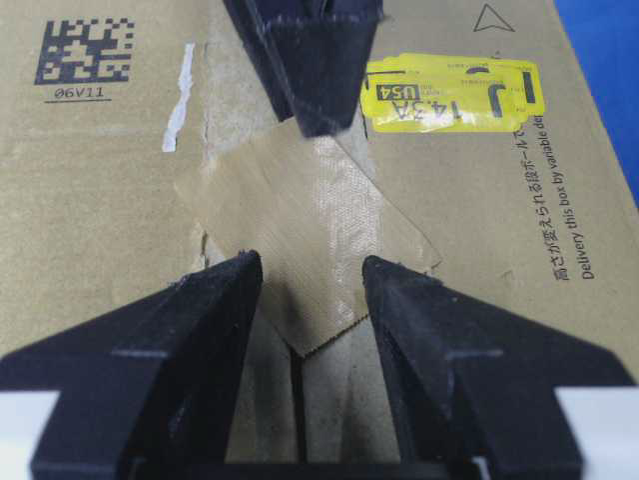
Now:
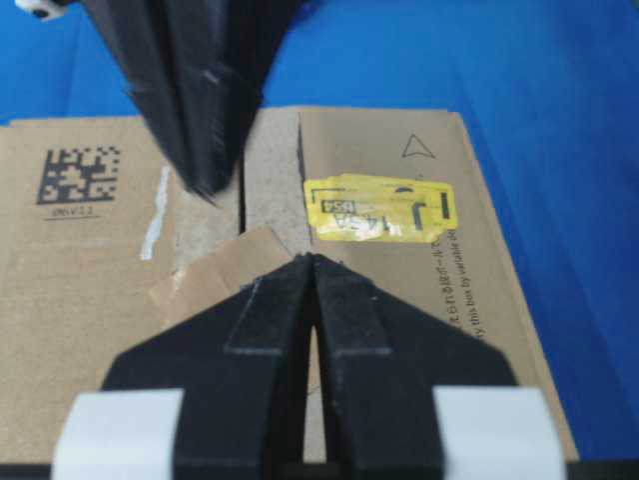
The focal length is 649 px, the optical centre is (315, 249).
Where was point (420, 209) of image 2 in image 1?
[499, 92]
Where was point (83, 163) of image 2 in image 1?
[90, 37]
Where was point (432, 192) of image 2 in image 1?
[513, 72]
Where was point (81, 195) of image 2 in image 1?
[88, 74]
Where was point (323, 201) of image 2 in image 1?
[379, 86]
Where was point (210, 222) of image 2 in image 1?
[245, 110]
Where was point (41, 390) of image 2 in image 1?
[46, 302]
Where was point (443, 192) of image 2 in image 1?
[526, 71]
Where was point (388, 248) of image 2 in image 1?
[461, 140]
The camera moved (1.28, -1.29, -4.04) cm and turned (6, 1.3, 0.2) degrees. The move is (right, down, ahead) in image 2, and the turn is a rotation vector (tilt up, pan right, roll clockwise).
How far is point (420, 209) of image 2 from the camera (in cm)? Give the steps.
Match in image 1: (499, 92)
Lens distortion: small
Without the rotation = (499, 92) rotated by (-6, -1.3, -0.2) degrees = (479, 163)
Shift in x = 479 - 420 = 59 px
Pixels from centre = 479 - 315 = 164 px
Depth = (focal length * move right - pixels from centre * move ahead) / shift = (649 * 1.28 - 164 * (-4.04)) / 59 = (830.72 - (-662.56)) / 59 = 1493.28 / 59 = 25.3 cm
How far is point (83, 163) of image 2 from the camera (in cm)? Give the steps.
Match in image 1: (90, 37)
Lens distortion: small
Without the rotation = (90, 37) rotated by (-6, -1.3, -0.2) degrees = (79, 109)
Shift in y = 109 - 163 = -54 px
Pixels from centre = 109 - 249 = -140 px
Depth = (focal length * move down - pixels from centre * move ahead) / shift = (649 * (-1.29) - (-140) * (-4.04)) / (-54) = (-837.21 - 565.6) / (-54) = -1402.81 / (-54) = 26.0 cm
